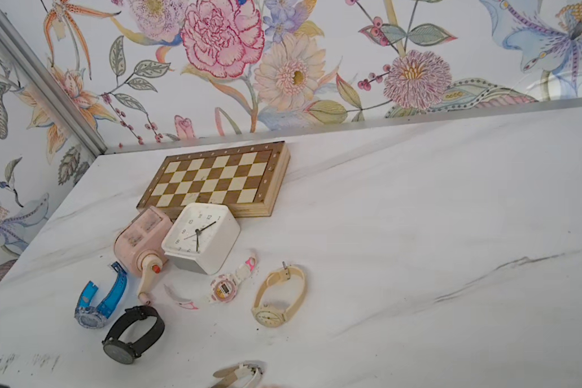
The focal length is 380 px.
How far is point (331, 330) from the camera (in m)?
0.398
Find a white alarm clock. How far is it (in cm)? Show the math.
Location: (202, 237)
Endpoints: (184, 269), (219, 204)
Size in pixels = sqrt((219 - 184)^2 + (269 - 204)^2) = 74 px
Actual size: about 9.7 cm
Distance = focal length * actual size / size in pixels = 380 * 9.7 / 74 = 49.8 cm
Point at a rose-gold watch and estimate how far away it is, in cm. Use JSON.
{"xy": [240, 378], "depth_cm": 40.4}
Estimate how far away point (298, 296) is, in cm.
43.8
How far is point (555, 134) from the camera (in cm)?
43.8
